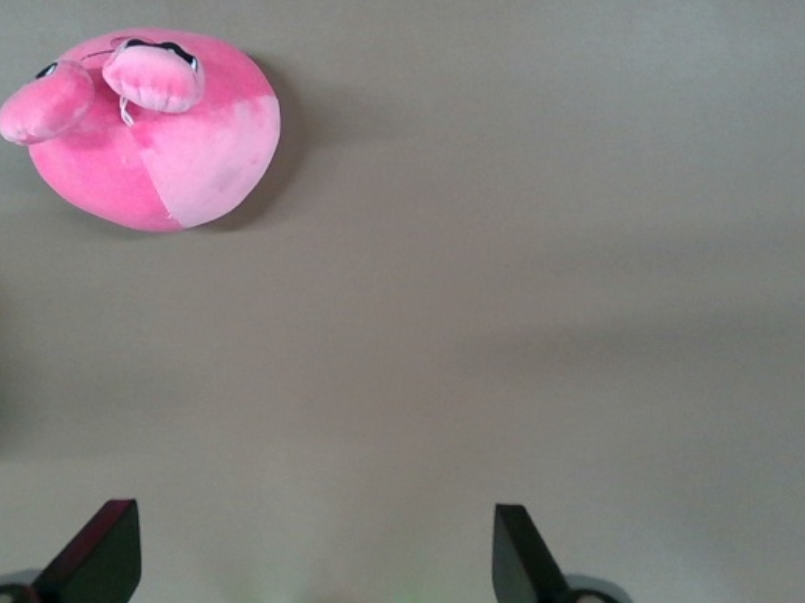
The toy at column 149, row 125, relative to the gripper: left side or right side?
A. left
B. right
A
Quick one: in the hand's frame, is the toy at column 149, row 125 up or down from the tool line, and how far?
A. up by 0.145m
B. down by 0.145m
A
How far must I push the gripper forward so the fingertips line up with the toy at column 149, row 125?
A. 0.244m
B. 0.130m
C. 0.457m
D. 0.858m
A
